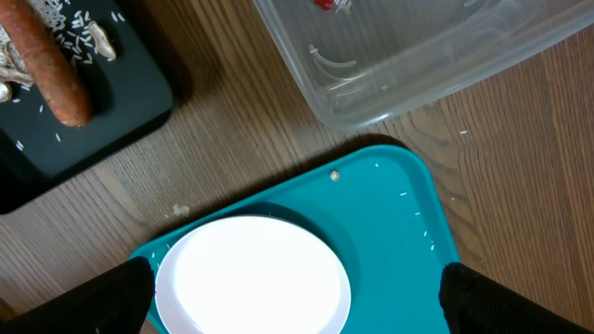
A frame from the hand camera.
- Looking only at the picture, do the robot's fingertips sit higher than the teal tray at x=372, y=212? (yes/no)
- no
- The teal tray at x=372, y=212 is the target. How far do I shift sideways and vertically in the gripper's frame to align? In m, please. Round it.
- 0.07 m right, then 0.09 m down
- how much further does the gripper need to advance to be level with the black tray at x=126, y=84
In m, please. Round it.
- ~0.17 m
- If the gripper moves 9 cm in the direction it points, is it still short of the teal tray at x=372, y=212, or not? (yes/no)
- yes
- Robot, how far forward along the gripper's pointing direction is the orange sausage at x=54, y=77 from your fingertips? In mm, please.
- ~149 mm
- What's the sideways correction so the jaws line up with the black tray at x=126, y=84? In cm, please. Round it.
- 14 cm left
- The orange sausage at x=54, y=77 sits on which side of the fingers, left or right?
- left
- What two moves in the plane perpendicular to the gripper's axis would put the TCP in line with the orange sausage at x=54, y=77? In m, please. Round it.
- 0.17 m left, then 0.04 m up
